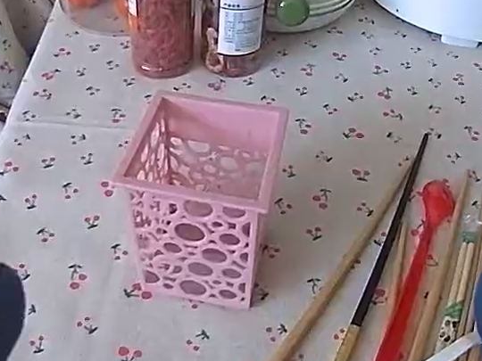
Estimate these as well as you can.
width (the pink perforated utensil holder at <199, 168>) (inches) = 2.9
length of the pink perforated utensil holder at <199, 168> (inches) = 4.7
